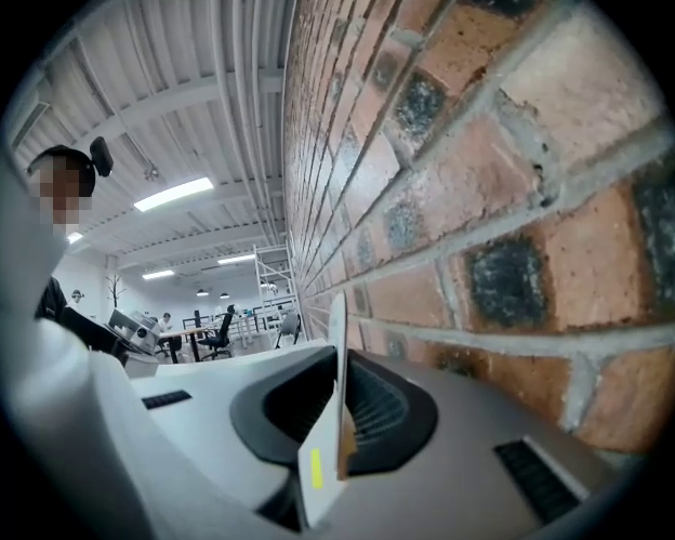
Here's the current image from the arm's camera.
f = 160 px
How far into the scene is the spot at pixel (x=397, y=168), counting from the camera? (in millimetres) 110 mm.
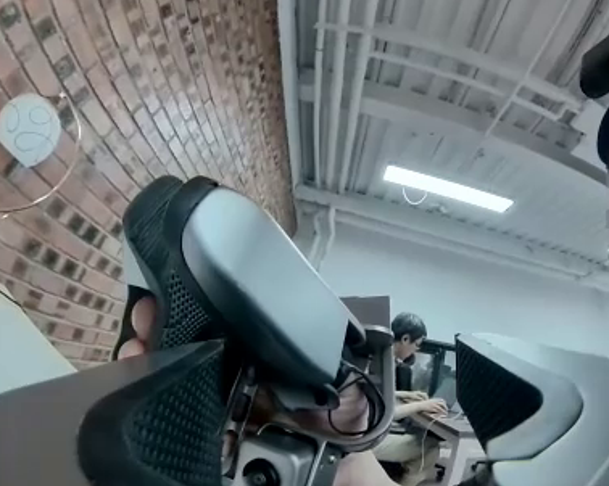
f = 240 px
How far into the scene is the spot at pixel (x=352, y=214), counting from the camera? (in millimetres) 2833 mm.
